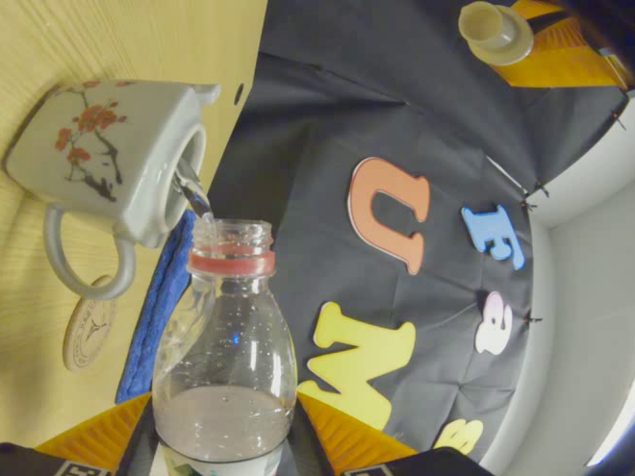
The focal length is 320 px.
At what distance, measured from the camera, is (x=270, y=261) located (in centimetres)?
12.0

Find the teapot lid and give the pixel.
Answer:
(494, 33)

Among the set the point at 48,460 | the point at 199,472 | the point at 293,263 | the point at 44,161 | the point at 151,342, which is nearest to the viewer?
the point at 48,460

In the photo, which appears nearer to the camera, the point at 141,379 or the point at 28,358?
the point at 28,358

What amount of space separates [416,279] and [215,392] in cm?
88.2

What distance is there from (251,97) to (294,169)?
36.9 centimetres

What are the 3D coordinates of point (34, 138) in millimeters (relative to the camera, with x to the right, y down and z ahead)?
(-92, -43, 68)

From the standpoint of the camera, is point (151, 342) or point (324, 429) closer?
point (324, 429)

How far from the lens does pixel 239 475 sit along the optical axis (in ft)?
0.31

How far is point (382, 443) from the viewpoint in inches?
3.55

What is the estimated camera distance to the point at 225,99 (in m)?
0.49

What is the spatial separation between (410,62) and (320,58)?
1.126ft

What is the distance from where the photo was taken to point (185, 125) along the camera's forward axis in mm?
95

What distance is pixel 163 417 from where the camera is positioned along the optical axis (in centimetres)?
9.4

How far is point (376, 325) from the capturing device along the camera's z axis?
0.80 metres

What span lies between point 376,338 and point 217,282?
752mm

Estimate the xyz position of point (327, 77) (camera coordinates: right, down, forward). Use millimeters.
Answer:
(88, -717, 1086)

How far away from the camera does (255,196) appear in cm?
77.7
